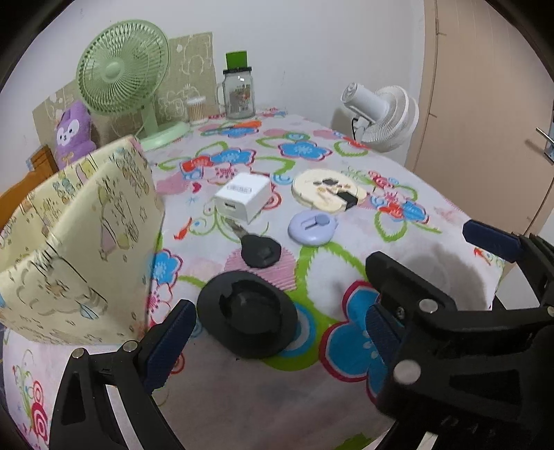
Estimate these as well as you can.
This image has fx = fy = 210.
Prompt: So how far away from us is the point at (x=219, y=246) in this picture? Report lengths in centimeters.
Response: It's about 17.8 centimeters away.

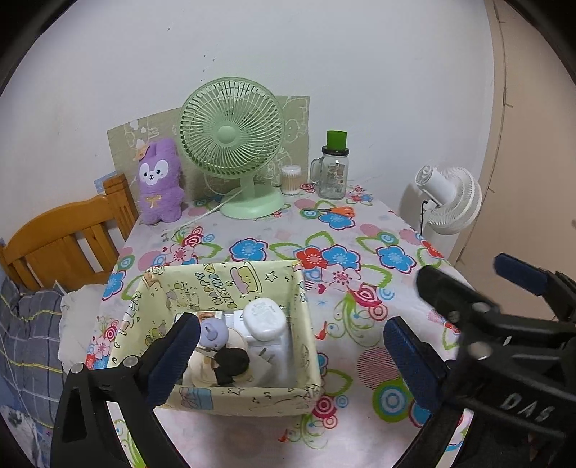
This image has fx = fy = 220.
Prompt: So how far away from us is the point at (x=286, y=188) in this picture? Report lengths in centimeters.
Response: It's about 61.7 centimeters away.

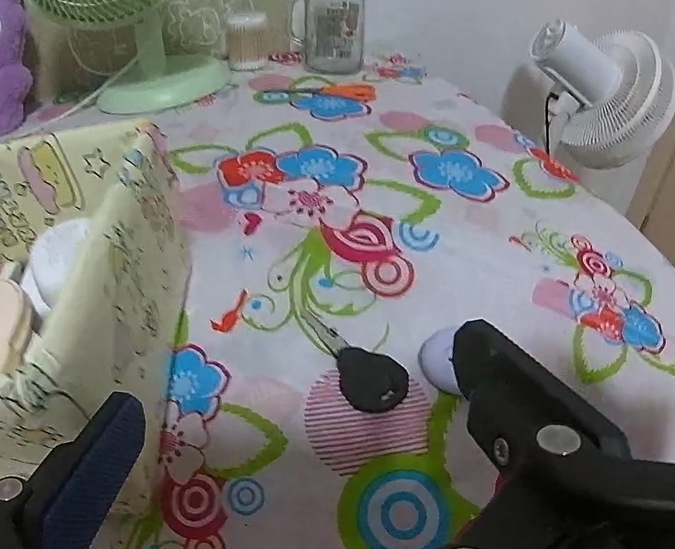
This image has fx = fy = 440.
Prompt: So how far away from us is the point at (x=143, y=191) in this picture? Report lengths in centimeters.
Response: It's about 16.6 centimeters away.

